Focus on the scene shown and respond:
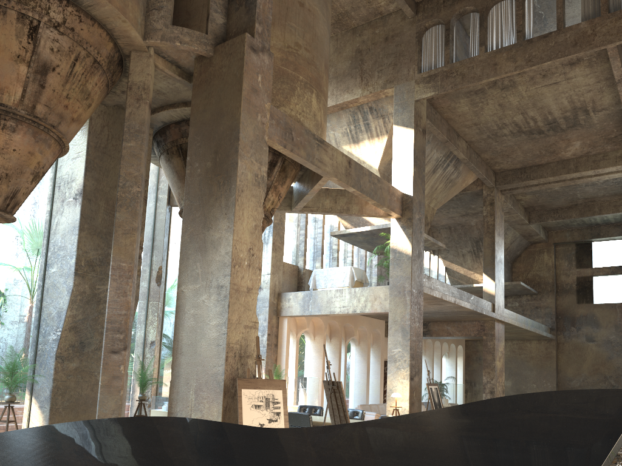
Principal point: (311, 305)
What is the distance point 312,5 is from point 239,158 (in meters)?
5.34

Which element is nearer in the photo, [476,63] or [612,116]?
[476,63]

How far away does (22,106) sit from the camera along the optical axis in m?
7.08

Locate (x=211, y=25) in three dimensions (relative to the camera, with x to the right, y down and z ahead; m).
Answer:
(-1.50, -4.24, 8.07)

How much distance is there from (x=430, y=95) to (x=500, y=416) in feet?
46.7

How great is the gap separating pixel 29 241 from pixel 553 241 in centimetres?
3634

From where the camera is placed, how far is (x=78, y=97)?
769 cm

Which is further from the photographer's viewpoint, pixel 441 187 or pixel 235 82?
pixel 441 187

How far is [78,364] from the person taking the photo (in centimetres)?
949

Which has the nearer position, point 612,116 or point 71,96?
point 71,96

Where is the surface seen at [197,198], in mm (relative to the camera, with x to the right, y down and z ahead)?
(-1677, -1568, 7860)

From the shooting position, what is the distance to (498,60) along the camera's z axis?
1264 cm

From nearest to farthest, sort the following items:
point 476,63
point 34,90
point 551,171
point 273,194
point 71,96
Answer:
point 34,90, point 71,96, point 273,194, point 476,63, point 551,171

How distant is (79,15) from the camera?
23.4 ft

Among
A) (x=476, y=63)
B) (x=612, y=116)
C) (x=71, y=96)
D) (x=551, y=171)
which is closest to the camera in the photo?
(x=71, y=96)

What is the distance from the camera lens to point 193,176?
7.98 metres

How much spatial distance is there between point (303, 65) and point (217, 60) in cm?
297

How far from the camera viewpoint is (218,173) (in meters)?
7.65

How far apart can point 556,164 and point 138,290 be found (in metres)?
15.2

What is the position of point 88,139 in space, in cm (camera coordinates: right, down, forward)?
(-394, -294, 948)

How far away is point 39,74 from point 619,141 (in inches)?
658

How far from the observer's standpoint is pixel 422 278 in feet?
45.1

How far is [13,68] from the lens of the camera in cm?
687
